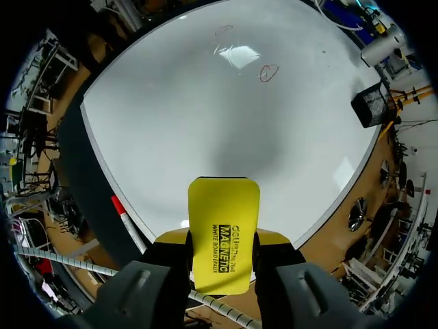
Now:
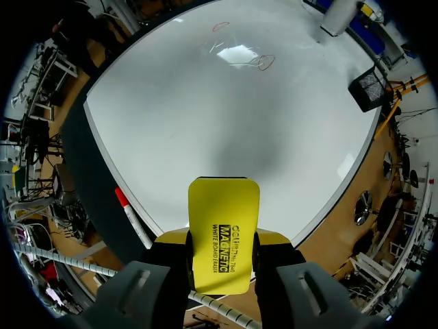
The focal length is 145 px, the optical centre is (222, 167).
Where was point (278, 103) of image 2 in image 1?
[279, 114]
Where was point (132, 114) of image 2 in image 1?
[130, 113]
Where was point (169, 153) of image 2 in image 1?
[165, 158]
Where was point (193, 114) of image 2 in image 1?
[191, 119]
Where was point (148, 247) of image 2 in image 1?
[141, 246]
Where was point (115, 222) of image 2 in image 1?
[108, 221]
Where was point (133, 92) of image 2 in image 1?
[132, 90]
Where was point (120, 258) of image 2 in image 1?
[114, 257]
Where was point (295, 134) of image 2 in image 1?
[294, 147]
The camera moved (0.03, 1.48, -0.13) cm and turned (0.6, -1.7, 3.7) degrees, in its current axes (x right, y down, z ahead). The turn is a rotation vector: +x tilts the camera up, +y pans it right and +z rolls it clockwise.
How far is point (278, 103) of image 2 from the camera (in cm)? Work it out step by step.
Match in image 1: (279, 114)
Lens distortion: too large to triangulate
Depth ≈ 20.5 cm
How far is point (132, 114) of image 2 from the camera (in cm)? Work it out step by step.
Match in image 1: (130, 113)
Lens distortion: too large to triangulate
Depth ≈ 21.5 cm
